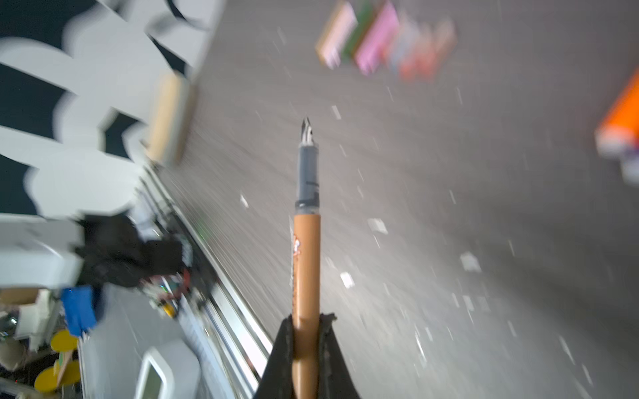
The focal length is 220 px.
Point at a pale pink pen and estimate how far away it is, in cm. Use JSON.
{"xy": [384, 27], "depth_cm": 23.0}
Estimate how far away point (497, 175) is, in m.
0.171
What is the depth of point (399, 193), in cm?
21.0
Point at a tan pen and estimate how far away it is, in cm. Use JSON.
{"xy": [307, 220], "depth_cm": 8.9}
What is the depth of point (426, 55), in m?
0.204
